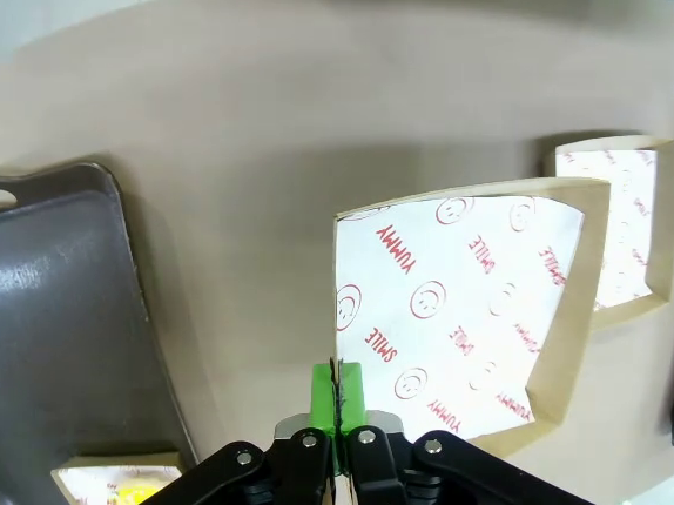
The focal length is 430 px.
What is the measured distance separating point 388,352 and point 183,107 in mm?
202

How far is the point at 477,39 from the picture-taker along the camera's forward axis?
10.12 inches

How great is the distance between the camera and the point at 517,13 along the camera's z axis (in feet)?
0.832

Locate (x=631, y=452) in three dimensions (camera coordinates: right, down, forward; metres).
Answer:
(0.340, 0.233, 0.370)

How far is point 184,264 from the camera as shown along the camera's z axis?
0.914ft

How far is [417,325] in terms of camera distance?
0.162 m

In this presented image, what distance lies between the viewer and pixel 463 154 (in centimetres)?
27.6

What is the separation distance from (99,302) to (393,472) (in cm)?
26.8

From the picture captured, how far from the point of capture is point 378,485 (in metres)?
0.081

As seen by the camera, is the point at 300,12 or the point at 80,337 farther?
the point at 80,337

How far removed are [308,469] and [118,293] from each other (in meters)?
0.241

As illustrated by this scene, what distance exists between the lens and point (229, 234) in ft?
0.907

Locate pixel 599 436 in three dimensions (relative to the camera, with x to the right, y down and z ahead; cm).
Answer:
(27.2, 19.2, 35.5)

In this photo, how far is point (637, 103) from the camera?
0.902 ft

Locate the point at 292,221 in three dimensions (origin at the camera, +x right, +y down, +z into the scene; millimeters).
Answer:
(-29, -20, 278)

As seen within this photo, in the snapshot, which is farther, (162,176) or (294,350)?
(294,350)

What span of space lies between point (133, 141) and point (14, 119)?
109mm

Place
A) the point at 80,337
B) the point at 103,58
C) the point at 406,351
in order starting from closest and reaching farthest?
1. the point at 406,351
2. the point at 103,58
3. the point at 80,337

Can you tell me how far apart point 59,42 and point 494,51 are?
12.26 inches

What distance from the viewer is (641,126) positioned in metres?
0.280

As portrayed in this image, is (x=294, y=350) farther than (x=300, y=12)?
Yes

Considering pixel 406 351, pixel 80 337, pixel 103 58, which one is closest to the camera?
pixel 406 351

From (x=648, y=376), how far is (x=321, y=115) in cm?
40.5
